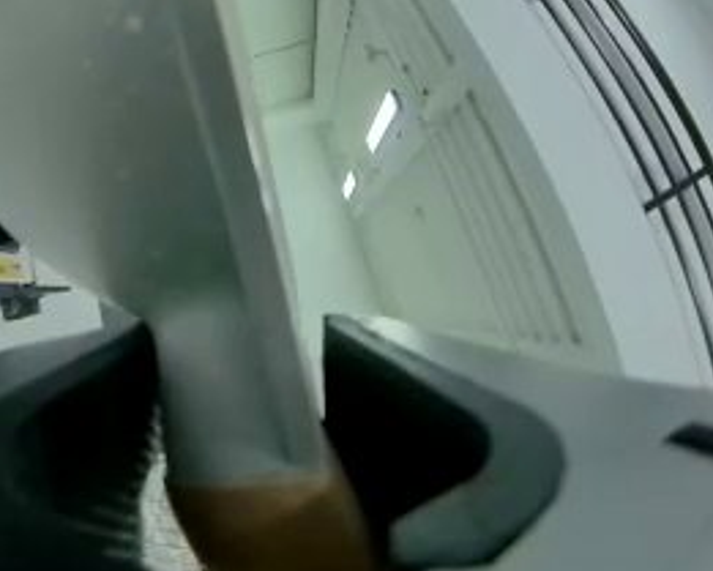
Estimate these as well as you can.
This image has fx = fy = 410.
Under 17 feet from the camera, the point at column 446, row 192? yes
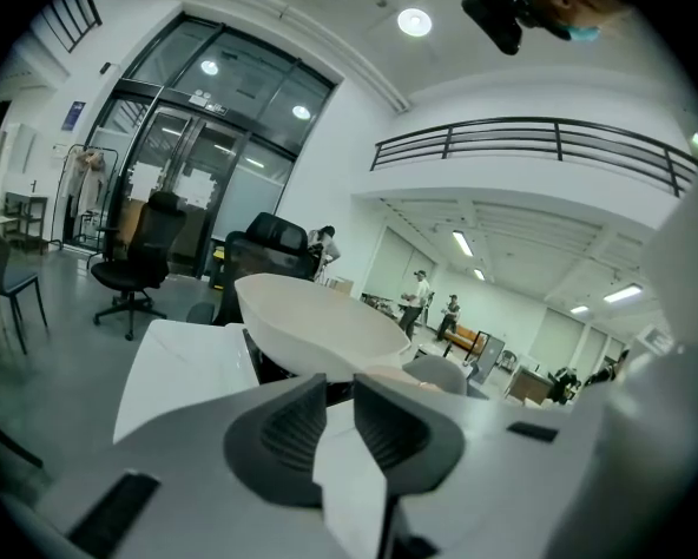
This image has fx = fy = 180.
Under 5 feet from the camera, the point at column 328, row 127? no
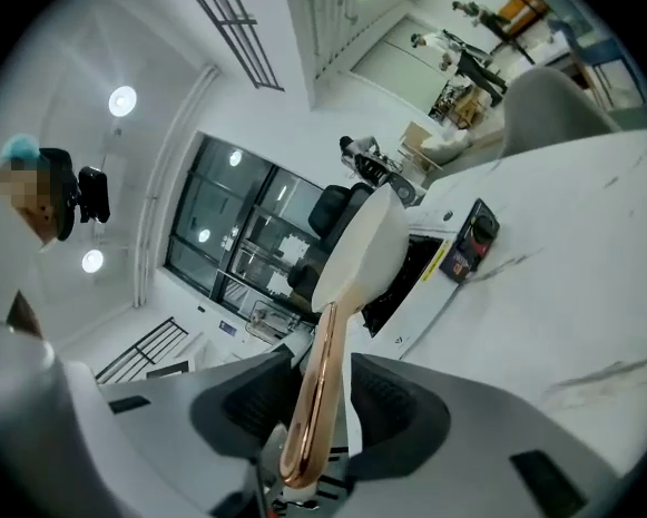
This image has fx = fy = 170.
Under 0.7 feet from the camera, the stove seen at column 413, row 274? no
